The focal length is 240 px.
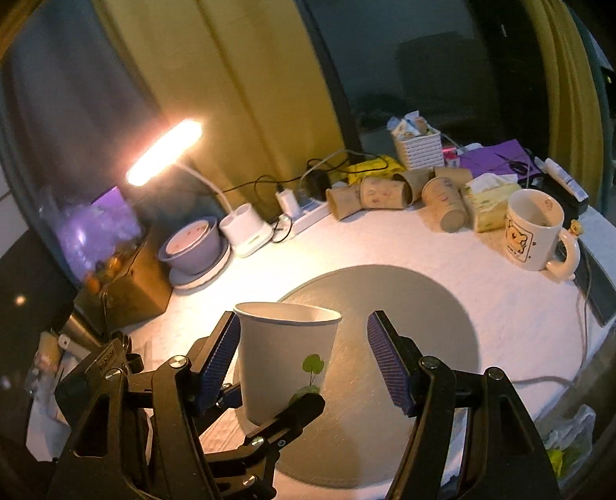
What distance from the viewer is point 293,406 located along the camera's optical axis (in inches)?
4.73

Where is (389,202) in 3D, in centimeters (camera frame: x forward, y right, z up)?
(44.6, 15.9, 9.2)

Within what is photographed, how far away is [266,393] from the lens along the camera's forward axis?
0.12m

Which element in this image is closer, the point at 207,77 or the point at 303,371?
the point at 303,371

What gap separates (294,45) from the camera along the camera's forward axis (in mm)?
340

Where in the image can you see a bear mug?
[534, 230]

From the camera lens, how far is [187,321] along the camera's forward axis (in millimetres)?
412

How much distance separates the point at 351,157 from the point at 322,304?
393mm

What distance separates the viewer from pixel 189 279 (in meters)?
0.49

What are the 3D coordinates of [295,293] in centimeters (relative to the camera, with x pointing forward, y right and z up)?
(38.4, -2.0, -7.1)

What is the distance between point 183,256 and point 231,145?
257mm

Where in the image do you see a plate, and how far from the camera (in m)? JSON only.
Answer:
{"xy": [201, 276], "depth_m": 0.484}

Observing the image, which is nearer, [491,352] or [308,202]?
[491,352]

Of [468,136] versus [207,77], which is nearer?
[207,77]

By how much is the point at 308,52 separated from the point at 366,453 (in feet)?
2.04

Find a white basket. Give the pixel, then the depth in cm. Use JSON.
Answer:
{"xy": [418, 146], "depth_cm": 44.6}

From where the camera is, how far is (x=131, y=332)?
1.405ft

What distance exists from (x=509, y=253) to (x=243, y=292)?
45.8 centimetres

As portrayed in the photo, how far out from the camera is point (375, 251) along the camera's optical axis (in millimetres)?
398

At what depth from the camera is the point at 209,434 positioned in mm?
226
